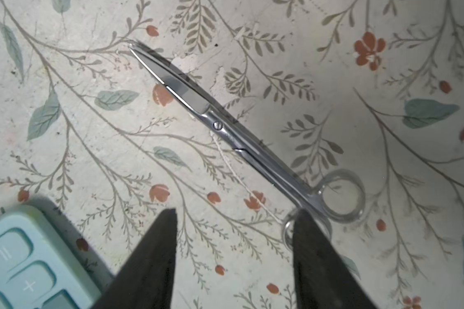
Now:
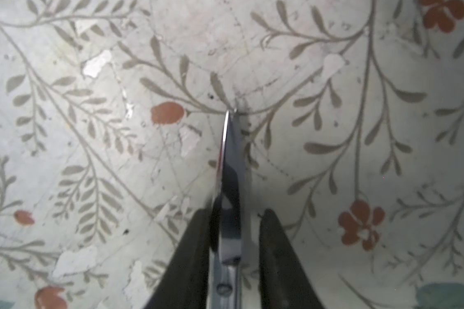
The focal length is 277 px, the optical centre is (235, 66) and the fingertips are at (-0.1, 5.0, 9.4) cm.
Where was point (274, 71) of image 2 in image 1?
out of view
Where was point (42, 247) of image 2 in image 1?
[161, 53]
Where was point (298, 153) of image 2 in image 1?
out of view
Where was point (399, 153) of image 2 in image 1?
out of view
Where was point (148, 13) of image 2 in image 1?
out of view
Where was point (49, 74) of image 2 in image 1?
out of view
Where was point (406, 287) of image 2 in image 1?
[398, 100]
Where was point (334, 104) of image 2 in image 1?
out of view
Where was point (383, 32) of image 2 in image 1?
out of view
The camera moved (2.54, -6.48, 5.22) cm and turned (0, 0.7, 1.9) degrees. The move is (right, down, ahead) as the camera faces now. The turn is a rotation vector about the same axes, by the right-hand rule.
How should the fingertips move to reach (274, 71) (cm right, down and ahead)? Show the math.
In image 1: out of view, so can't triangulate
Depth by eye: about 8.9 cm
Right of the camera = (x - centre x) * depth / focal length = (274 - 235) * 8.9 / 277 = 1.3 cm
Down from the camera = (y - centre y) * depth / focal length = (71 - 66) * 8.9 / 277 = 0.2 cm
Offset = (right, down, depth) - fingertips = (1.3, 0.2, 8.9) - (-0.1, 5.0, 9.4) = (1.4, -4.8, -0.5) cm
Between the fingers? no
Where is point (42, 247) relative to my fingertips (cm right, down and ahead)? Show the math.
In image 1: (161, 53)
Lens distortion: small
Corrected for the turn = (161, 53) rotated by (0, -0.7, -1.9) degrees = (157, 55)
Shift in y = 55 - 247 = -192 px
Pixels from centre = 55 - 66 = -11 px
Depth = (focal length * move down - pixels from centre * move ahead) / shift = (277 * (-6.48) - (-11) * 5.22) / (-192) = (-1794.96 - (-57.42)) / (-192) = -1737.54 / (-192) = 9.0 cm
Right of the camera: about -6.3 cm
Down from the camera: about 5.5 cm
Offset = (right, down, depth) - fingertips = (-6.3, 5.5, 9.0) - (-0.1, 5.0, 9.4) = (-6.2, 0.5, -0.4) cm
Between the fingers? no
